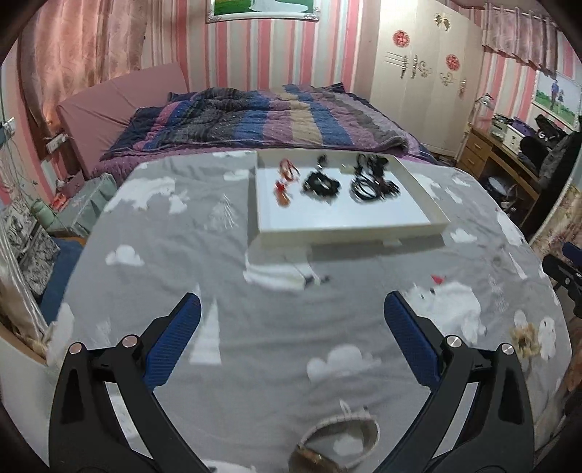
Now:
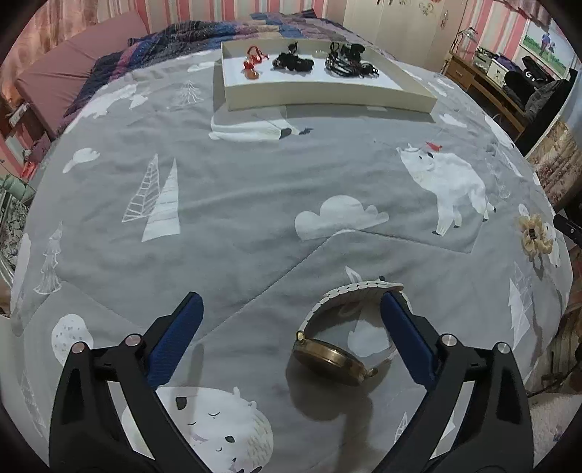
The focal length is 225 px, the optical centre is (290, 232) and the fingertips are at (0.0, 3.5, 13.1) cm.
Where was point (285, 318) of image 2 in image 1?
[293, 430]
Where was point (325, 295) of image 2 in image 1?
[320, 421]
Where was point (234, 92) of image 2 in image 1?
[267, 235]
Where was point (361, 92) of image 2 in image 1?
[377, 232]
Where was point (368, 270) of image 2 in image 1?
[356, 401]
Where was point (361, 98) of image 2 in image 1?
[378, 236]
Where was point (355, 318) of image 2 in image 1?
[341, 432]
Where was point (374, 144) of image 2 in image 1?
[382, 290]
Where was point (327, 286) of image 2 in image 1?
[325, 412]
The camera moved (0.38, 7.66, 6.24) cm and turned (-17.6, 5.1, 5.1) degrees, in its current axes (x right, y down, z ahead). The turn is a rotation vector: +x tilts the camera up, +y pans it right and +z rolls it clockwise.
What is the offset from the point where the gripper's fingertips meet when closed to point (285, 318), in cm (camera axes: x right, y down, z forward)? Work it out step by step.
In image 1: (293, 430)
Lens distortion: too large to triangulate
Estimated depth ≈ 13.6 cm
Right of the camera ≈ -0.3 cm
Down from the camera ≈ 5.5 cm
Offset = (right, down, depth) - fingertips = (-0.3, 5.5, 13.6) - (0.0, 3.5, 13.1) = (-0.3, 2.0, 0.5) cm
If I closed now, would that point be between the fingertips? no
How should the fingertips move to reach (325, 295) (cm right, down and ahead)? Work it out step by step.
In image 1: (320, 421)
Lens distortion: too large to triangulate
Estimated depth ≈ 12.7 cm
Right of the camera ≈ 2.1 cm
Down from the camera ≈ 3.7 cm
Offset = (right, down, depth) - fingertips = (2.1, 3.7, 12.7) - (0.0, 3.5, 13.1) = (2.1, 0.2, -0.4) cm
If I closed now, would that point be between the fingertips? maybe
